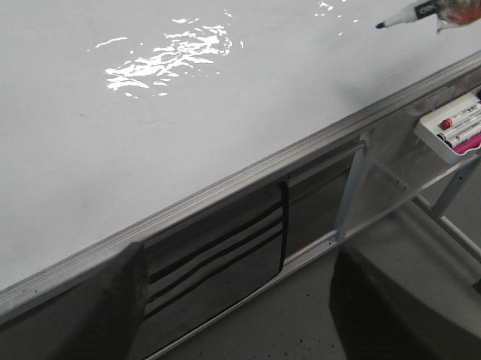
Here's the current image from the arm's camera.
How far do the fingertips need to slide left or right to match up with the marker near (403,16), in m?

0.128 m to the right

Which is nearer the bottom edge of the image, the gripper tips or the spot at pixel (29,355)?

the spot at pixel (29,355)

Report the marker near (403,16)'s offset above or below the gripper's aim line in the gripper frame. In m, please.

0.078 m up

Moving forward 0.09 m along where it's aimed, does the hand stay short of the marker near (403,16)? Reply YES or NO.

YES

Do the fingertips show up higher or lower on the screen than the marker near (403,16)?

lower

